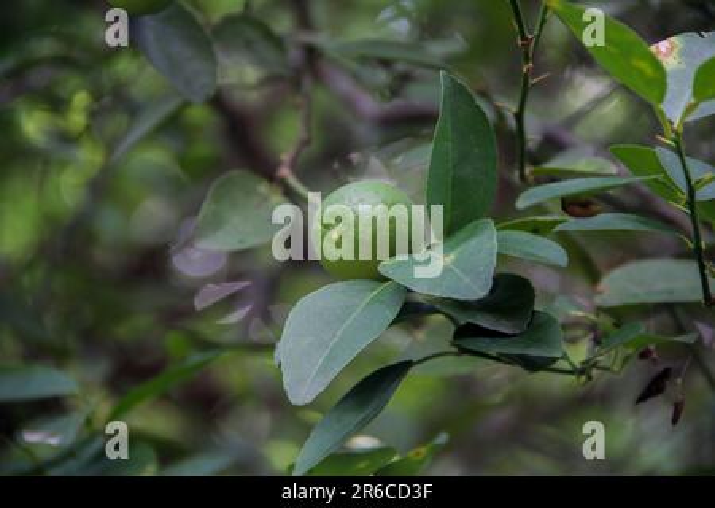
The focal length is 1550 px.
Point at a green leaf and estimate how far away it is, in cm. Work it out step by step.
Pixel: (461, 159)
Endpoints: (455, 78), (463, 226)
Span in pixels = sqrt((463 - 455)^2 + (226 - 78)^2) = 148 px
Real span: about 5.6 cm
Depth = focal length * real span / span in pixels = 1550 * 5.6 / 148 = 58.6 cm
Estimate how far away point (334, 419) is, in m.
0.578
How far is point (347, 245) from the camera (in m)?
0.583
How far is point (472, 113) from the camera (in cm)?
58.3
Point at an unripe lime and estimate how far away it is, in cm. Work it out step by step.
Pixel: (369, 215)
Endpoints: (336, 277), (388, 184)
Span in pixels = sqrt((388 - 336)^2 + (277 - 184)^2) = 107 px
Real span: about 4.0 cm
Depth = focal length * real span / span in pixels = 1550 * 4.0 / 107 = 57.9 cm
